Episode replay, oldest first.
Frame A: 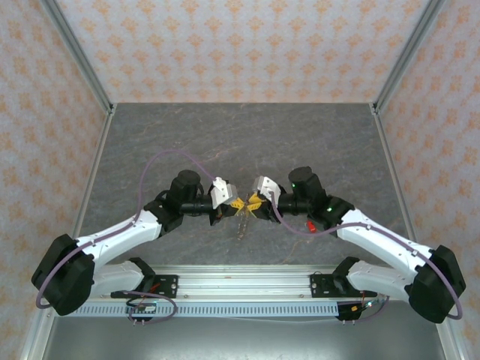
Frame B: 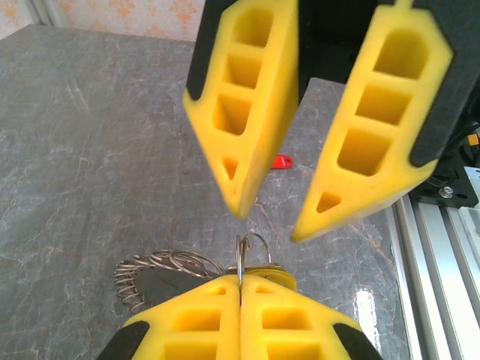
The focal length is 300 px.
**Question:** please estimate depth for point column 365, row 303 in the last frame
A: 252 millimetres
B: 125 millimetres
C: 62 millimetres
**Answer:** A: 252 millimetres

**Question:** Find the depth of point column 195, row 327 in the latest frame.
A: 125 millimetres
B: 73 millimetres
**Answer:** B: 73 millimetres

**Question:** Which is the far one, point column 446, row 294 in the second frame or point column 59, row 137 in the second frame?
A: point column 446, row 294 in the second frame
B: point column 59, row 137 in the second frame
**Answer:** B: point column 59, row 137 in the second frame

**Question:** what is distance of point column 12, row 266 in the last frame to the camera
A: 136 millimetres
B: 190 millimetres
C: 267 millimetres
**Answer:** C: 267 millimetres

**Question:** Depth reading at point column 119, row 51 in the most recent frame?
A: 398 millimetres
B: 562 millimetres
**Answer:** B: 562 millimetres

